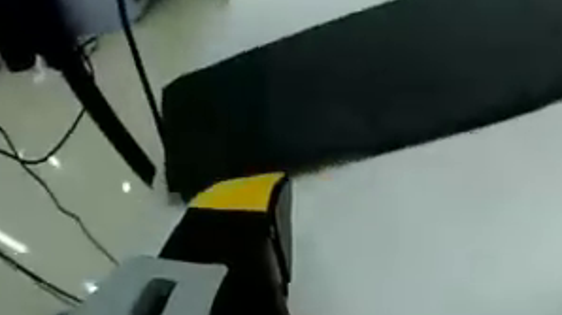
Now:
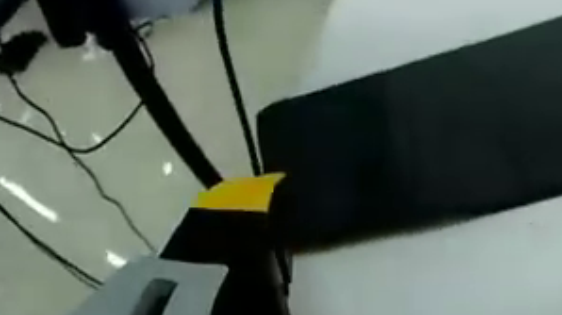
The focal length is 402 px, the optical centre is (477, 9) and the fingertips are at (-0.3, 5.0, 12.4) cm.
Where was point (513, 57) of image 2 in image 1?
[397, 21]
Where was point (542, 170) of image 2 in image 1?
[413, 123]
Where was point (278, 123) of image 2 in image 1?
[178, 94]
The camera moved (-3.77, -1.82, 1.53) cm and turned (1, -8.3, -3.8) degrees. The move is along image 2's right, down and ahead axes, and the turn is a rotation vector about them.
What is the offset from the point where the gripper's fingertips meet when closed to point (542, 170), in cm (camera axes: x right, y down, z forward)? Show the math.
Same point in image 1: (413, 123)
Lens distortion: too large to triangulate
Depth by eye ≈ 16.8 cm
Right of the camera ≈ 2.9 cm
Down from the camera ≈ 7.2 cm
Offset = (right, down, depth) − fingertips = (2.9, 7.2, 16.8) − (-0.3, 5.0, 12.4) = (3.2, 2.2, 4.4) cm
Would the fingertips close on that exact spot? no
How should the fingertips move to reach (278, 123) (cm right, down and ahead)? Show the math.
Same point in image 1: (178, 94)
Lens distortion: large, but it has little effect on this depth
Without the rotation = (178, 94) rotated by (-1, 8.3, 3.8) degrees = (255, 77)
Parallax in y = 77 − 123 = -46 px
Pixels from centre = 77 − 9 = 68 px
Depth = (focal length × move down − pixels from centre × move ahead) ÷ parallax = (402 × (-1.82) − 68 × 1.53) ÷ (-46) = (-731.64 − 104.04) ÷ (-46) = -835.68 ÷ (-46) = 18.2 cm
Right of the camera ≈ -10.2 cm
Down from the camera ≈ 5.8 cm
Offset = (right, down, depth) − fingertips = (-10.2, 5.8, 18.2) − (-0.3, 5.0, 12.4) = (-9.9, 0.8, 5.8) cm
Would the fingertips close on that exact spot? no
